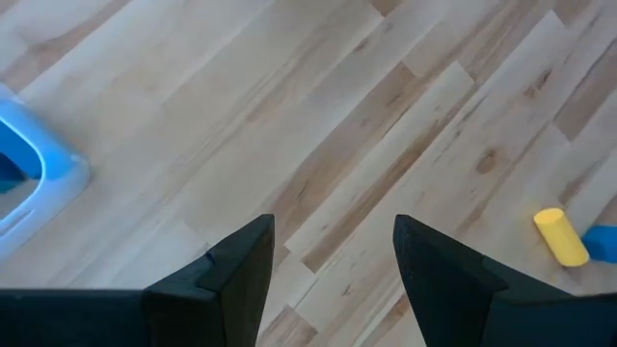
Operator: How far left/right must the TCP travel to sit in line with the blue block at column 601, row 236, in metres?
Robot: It comes to 0.32 m to the right.
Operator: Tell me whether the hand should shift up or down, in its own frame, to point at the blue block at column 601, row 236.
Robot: Go down.
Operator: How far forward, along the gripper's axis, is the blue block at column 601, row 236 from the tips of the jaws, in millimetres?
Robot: 215 mm along the approach axis.
